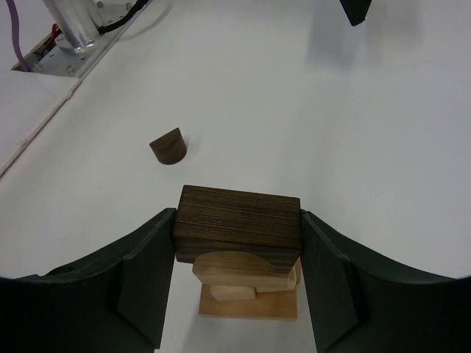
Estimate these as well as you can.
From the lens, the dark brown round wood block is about 0.295 m away.
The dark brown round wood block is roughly 0.032 m across.
